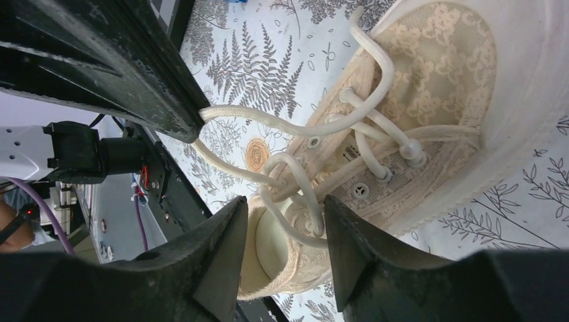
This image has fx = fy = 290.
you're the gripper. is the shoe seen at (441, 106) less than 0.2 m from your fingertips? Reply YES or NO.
YES
